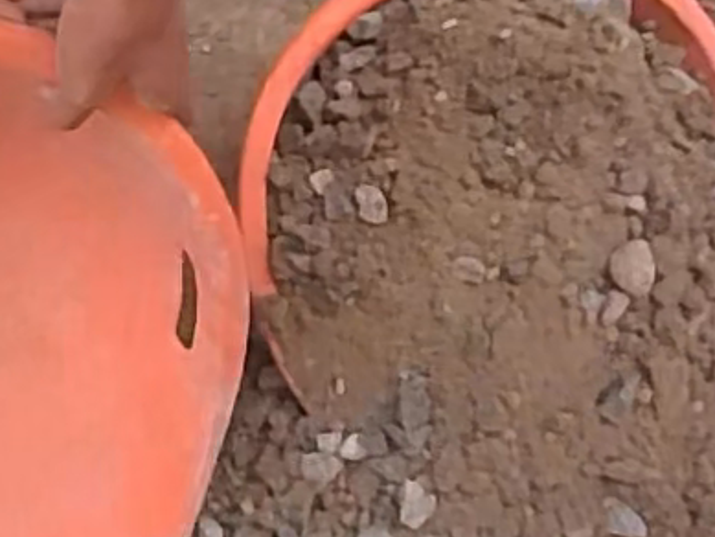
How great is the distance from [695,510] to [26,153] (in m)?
0.557

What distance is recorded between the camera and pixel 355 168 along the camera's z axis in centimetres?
80.8

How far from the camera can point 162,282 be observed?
683mm

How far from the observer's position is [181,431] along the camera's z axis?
72.1 centimetres

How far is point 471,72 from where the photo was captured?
81.4cm

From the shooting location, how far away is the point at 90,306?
2.302 feet

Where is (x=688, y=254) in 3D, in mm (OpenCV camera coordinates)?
(242, -10, 884)

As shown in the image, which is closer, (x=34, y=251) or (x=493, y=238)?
(x=34, y=251)

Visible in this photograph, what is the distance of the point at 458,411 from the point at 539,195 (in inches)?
6.41

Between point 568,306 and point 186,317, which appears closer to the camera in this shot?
point 186,317

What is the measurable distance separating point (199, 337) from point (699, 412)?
0.407 metres

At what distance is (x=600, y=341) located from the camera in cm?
82.9

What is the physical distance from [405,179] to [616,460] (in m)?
0.257

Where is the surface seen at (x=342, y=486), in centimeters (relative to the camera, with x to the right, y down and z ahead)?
(-1.2, 15.9, 80.7)

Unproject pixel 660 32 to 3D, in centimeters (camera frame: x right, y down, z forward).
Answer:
(24.1, -19.2, 95.9)

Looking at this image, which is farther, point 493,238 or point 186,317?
point 493,238

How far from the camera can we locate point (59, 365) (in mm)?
716

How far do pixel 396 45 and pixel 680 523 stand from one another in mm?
412

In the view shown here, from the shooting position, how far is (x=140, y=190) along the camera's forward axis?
648 millimetres

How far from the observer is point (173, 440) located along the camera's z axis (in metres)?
0.726

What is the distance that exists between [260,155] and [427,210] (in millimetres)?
131
